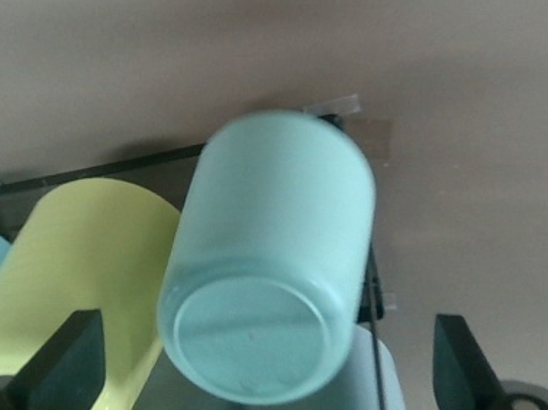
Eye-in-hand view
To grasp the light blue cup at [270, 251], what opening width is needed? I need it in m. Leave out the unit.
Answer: 0.062
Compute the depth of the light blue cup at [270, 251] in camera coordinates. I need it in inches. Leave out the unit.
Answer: 6.5
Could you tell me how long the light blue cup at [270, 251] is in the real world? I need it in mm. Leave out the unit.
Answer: 101
